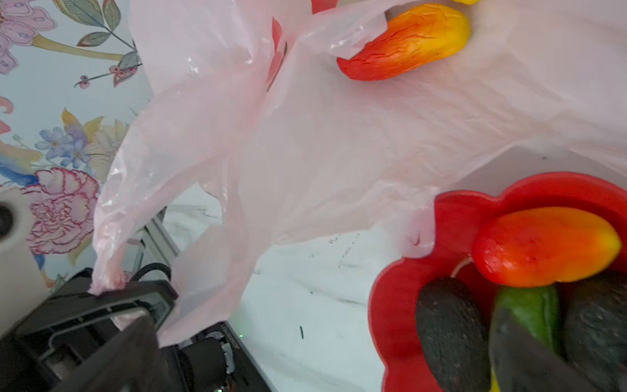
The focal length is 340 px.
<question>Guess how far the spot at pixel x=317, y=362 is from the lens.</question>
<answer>42.1 cm</answer>
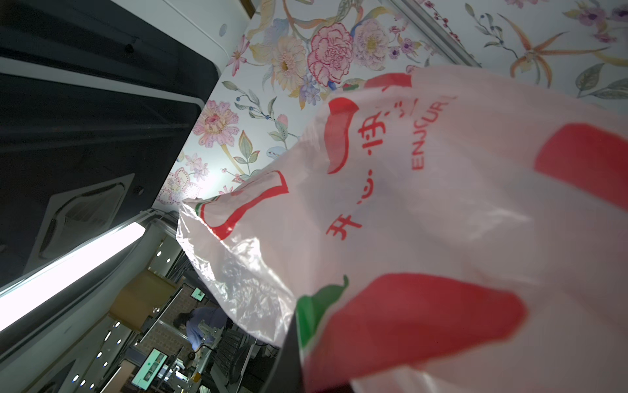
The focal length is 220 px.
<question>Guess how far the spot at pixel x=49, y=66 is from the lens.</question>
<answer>123.3 cm</answer>
